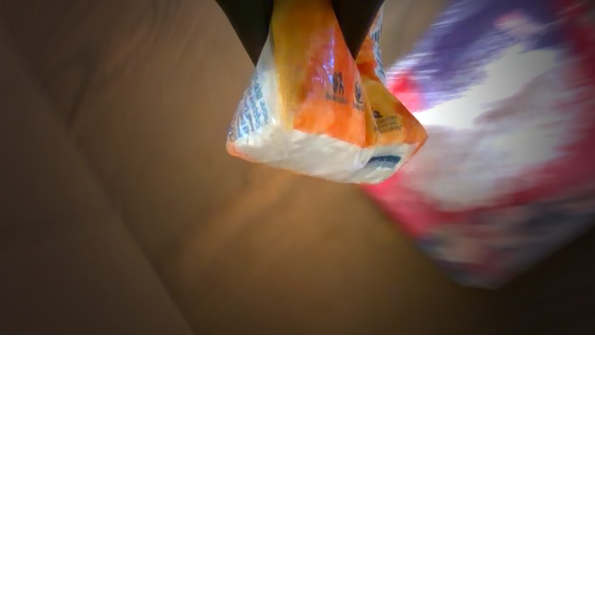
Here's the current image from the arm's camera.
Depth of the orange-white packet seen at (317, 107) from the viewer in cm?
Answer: 7
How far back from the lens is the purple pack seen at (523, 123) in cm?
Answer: 15
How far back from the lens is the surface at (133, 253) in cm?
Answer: 37
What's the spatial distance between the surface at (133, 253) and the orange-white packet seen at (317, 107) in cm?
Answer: 36
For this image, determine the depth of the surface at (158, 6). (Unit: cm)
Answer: 32
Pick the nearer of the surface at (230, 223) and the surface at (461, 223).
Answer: surface at (461, 223)
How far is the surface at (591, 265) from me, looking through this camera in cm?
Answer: 19
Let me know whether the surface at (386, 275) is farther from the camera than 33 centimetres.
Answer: No.
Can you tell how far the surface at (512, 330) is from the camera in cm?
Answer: 22
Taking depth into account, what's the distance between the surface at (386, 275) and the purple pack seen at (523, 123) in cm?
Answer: 14
